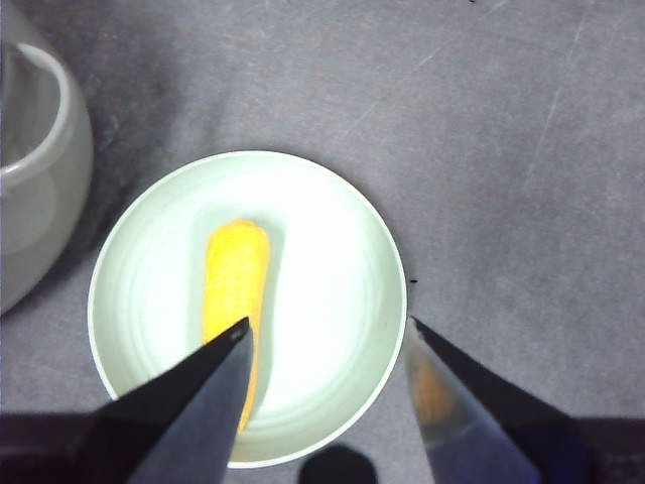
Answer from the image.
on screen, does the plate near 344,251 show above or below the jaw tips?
above
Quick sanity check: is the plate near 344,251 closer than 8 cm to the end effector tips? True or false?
false
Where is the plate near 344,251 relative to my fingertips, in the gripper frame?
right 1.0 cm, down 5.2 cm, forward 18.4 cm
